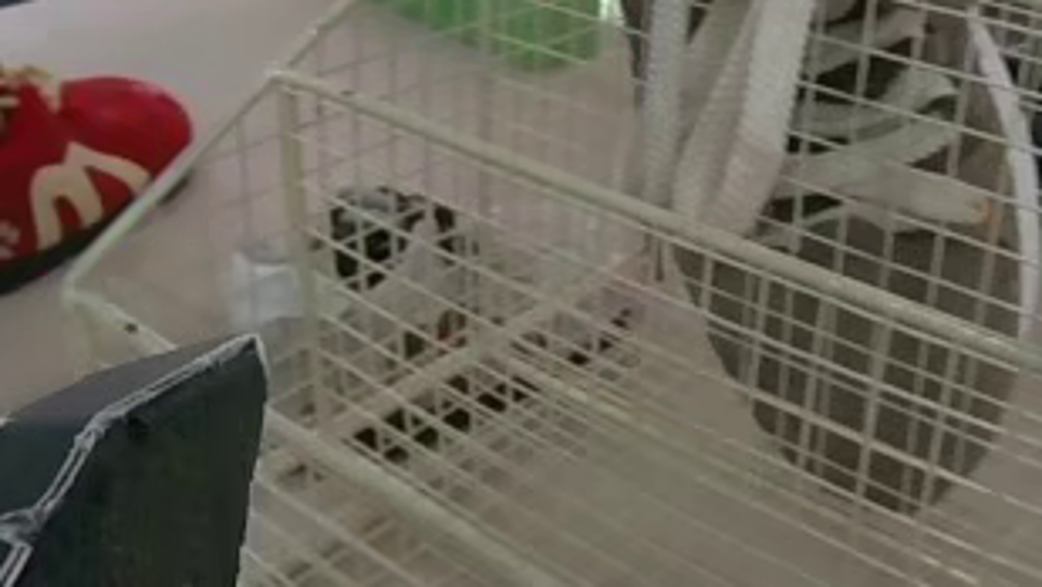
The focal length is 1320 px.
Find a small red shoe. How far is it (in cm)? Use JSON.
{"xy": [15, 163], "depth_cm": 47.5}
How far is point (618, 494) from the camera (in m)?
0.404
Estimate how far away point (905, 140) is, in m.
0.299
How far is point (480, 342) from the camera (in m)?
0.424
